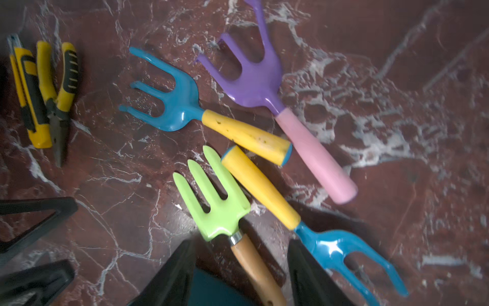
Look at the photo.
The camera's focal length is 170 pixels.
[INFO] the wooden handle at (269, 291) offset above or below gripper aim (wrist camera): 5 inches down
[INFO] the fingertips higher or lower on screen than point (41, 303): higher
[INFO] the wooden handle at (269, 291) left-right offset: 1 inch to the right
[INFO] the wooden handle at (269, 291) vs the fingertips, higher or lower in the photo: lower
